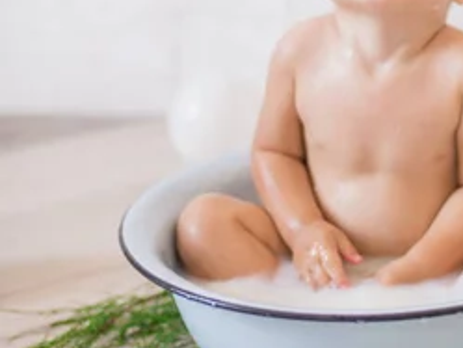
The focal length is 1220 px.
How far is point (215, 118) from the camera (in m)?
1.510
